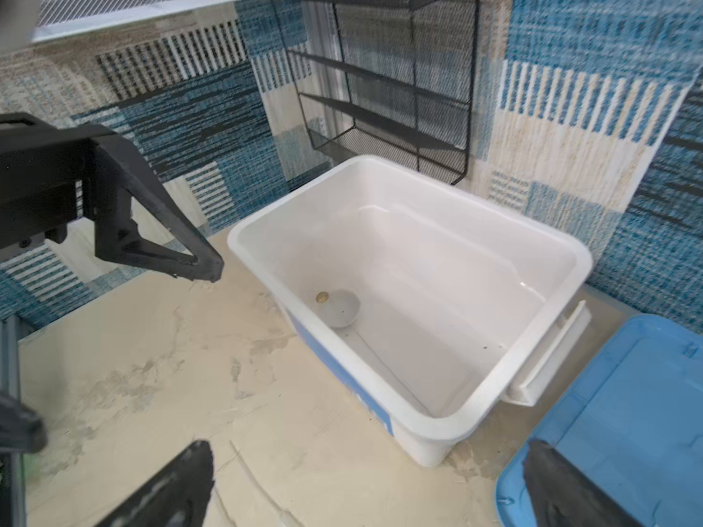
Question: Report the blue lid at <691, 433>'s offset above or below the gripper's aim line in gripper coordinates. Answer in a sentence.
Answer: In the tool frame, the vertical correction needed to align with the blue lid at <691, 433> is 19.9 cm down.

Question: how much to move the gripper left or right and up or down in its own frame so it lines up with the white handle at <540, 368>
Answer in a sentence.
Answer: Aligning the claw with the white handle at <540, 368> in the gripper's frame takes 12.2 cm right and 6.5 cm down.

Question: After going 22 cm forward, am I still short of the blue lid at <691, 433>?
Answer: No.

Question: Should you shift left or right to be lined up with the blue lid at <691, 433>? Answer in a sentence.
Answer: In the photo, the blue lid at <691, 433> is found to the right of the gripper.

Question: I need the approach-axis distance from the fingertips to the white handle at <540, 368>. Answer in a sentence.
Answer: The approach depth from the fingertips to the white handle at <540, 368> is about 11.2 cm.

